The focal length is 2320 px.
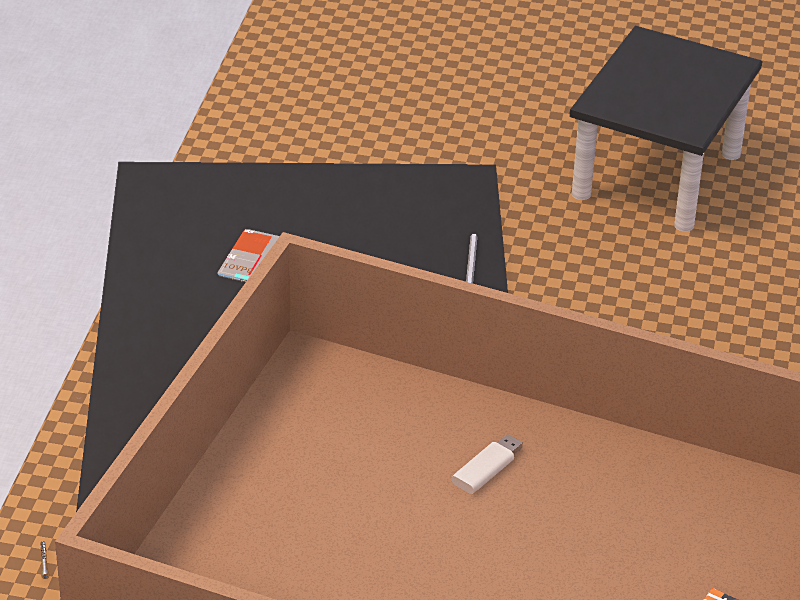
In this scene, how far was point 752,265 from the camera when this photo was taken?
1583 millimetres

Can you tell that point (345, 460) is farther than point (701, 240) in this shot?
No

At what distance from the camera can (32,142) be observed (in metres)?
2.709

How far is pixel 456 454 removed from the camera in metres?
1.421

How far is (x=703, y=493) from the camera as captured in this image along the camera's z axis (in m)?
1.400

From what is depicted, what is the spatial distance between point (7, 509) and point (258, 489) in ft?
0.491

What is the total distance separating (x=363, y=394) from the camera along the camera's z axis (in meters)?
1.462

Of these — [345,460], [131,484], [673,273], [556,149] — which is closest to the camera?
[131,484]

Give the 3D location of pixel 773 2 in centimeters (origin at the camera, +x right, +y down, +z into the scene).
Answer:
(29.8, -23.7, 184.7)

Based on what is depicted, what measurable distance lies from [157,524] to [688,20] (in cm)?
68.4

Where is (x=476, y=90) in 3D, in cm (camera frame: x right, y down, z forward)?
(5.7, -15.7, 174.0)

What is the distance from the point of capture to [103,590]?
1.263 meters

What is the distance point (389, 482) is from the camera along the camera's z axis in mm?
1400

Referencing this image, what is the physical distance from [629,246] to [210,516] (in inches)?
15.23

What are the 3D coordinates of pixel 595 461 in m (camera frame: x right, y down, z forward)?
(0.120, 0.099, 1.420)

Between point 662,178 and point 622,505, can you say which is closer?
point 622,505

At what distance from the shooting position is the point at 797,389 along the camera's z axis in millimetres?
1377

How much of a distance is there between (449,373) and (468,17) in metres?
0.434

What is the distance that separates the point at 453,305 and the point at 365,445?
103mm

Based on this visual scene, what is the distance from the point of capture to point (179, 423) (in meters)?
1.362

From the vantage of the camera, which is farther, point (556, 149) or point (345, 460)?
point (556, 149)

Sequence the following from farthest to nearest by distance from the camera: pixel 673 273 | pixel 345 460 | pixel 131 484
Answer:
1. pixel 673 273
2. pixel 345 460
3. pixel 131 484

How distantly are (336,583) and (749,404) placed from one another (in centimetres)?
27.4
